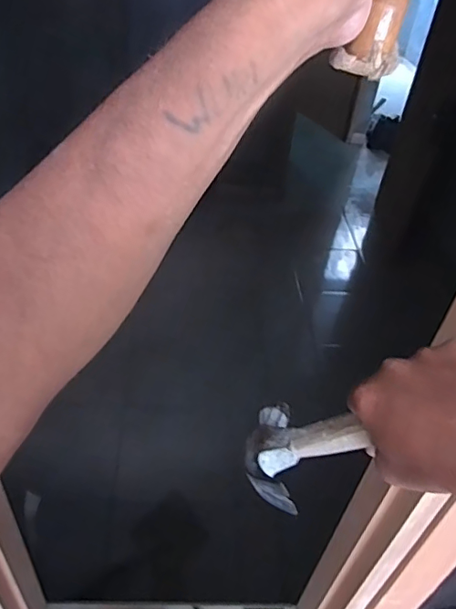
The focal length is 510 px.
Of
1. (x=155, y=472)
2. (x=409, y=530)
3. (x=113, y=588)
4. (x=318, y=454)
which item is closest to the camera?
(x=318, y=454)

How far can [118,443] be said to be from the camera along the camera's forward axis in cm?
216.4

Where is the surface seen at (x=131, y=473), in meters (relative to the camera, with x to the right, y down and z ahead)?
(-0.401, 0.703, 2.064)

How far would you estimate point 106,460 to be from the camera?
212.2cm

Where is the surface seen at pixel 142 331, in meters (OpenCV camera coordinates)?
(-0.497, 0.161, 2.938)

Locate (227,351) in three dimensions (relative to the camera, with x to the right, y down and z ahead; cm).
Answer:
(-0.4, 26.6, 282.0)

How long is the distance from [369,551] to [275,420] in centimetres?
34.7

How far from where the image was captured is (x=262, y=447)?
411 mm

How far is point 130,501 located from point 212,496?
334mm

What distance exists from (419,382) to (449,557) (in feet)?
1.406

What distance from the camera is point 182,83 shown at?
227 mm

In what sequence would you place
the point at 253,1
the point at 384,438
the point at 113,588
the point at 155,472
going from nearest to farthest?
1. the point at 253,1
2. the point at 384,438
3. the point at 113,588
4. the point at 155,472

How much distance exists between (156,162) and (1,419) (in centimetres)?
15.7

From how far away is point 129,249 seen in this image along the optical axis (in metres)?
0.257

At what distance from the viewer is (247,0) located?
0.219 meters

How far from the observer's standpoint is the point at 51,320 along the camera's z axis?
25.2cm

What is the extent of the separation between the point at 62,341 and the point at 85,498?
6.534ft

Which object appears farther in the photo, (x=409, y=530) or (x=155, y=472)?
(x=155, y=472)

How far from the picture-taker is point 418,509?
571mm

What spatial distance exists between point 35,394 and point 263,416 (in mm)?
234

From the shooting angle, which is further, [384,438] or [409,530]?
[409,530]

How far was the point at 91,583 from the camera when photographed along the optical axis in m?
1.850

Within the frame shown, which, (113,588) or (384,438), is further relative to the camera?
(113,588)
